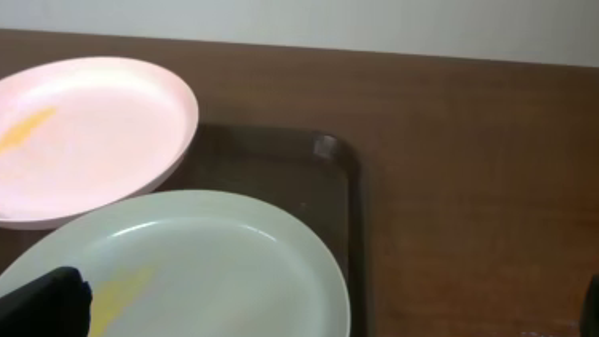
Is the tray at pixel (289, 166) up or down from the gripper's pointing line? down
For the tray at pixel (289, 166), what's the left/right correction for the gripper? left 3.5 cm
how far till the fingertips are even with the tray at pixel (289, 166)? roughly 28.1 cm
